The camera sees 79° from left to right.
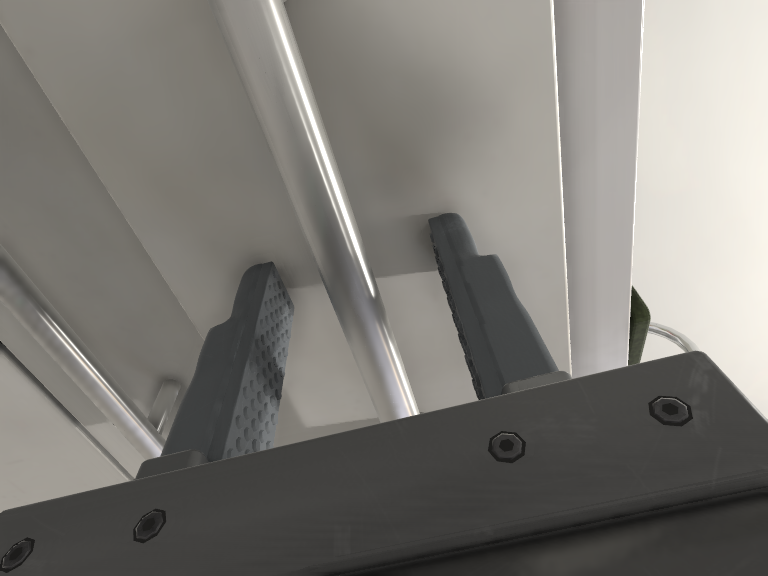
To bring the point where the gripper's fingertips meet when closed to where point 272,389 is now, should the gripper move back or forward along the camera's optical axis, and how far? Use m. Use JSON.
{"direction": "back", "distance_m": 0.031}

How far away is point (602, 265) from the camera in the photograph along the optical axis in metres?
0.19

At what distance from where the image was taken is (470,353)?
0.10m

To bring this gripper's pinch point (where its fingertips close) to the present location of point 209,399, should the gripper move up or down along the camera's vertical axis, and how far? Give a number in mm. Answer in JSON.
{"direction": "down", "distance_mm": 32}

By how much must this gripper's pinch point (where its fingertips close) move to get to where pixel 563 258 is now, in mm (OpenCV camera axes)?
(69, -2, 4)

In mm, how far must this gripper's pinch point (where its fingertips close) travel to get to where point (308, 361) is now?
46

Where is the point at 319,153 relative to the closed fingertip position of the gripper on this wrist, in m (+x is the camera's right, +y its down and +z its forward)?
(-0.004, -0.018, -0.064)

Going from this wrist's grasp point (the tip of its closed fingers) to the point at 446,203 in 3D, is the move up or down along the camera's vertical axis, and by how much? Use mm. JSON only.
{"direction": "up", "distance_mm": 18}

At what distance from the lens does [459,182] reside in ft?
0.46

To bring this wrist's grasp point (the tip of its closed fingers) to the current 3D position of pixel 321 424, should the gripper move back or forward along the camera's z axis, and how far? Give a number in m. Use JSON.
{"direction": "forward", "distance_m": 0.042}

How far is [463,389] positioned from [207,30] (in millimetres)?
149

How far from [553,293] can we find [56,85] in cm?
16.0

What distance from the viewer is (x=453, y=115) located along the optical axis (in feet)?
0.42

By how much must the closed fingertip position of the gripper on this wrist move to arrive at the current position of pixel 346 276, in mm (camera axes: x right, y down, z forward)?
(0, 5, -50)

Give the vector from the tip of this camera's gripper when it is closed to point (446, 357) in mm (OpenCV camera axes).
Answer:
(32, 34, 26)

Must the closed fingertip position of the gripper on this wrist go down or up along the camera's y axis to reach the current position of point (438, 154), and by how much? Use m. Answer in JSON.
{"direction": "up", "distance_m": 0.031}

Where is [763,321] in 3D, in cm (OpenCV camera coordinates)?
(92.2, 8.1, 114.0)

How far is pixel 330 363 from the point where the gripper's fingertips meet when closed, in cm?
4.5

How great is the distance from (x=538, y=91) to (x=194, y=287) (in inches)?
4.74

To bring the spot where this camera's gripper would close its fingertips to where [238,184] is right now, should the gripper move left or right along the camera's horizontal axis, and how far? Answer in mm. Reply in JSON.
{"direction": "left", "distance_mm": 34}
